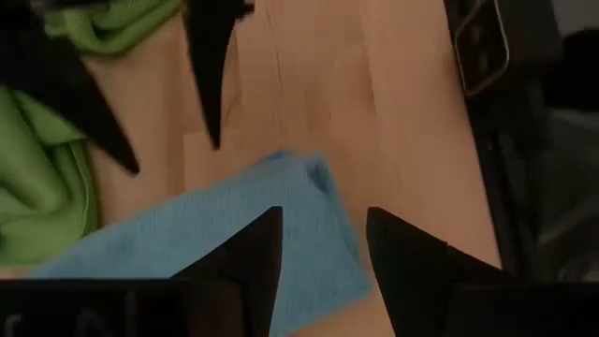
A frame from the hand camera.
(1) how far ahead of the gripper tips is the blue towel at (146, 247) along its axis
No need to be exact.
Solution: 64mm.
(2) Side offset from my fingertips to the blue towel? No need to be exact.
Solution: Left 108mm.
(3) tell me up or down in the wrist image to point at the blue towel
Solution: Down.
